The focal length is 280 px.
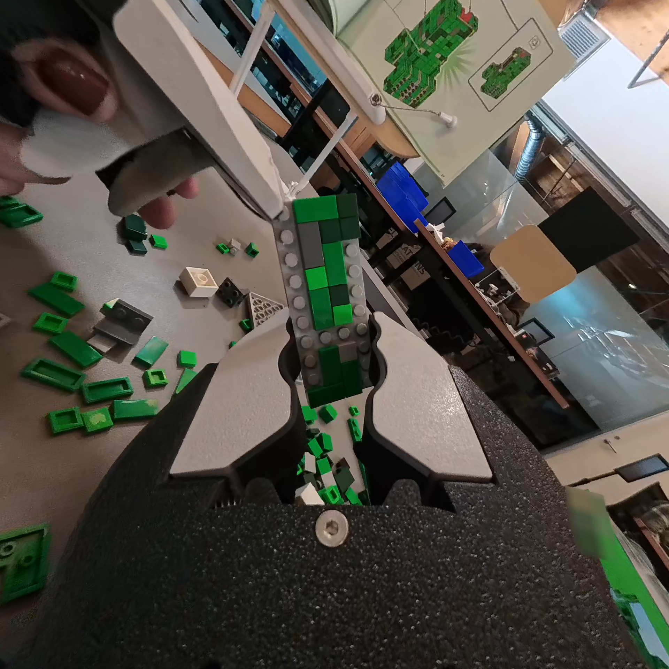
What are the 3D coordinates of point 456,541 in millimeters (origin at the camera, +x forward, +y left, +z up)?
(48, -21, -35)

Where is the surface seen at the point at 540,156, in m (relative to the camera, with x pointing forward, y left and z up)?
(3.210, -2.353, 2.038)

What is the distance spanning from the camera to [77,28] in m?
0.072

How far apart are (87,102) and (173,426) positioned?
9.1 cm

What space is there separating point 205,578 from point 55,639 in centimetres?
2.1

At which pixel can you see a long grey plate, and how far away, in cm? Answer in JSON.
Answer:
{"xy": [302, 312], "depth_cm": 11.0}

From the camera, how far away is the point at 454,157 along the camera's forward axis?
1.063ft

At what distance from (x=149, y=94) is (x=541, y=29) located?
0.429m

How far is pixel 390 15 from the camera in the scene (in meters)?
0.290

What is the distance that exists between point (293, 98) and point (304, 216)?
9.509 feet

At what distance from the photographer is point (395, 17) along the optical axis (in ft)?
0.952

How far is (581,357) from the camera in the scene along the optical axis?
10.192 feet

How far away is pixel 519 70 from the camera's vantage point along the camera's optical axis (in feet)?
0.998

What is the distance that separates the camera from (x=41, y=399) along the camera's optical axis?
0.099m

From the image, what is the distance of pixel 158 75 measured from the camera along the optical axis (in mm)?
72

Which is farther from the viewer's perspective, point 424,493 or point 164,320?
point 164,320

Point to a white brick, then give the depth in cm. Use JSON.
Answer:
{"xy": [198, 280], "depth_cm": 17.6}

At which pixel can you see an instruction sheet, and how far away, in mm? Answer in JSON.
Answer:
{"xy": [452, 61], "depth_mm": 302}

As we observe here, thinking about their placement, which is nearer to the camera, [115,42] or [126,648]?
[126,648]

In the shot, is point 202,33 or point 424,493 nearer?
point 424,493
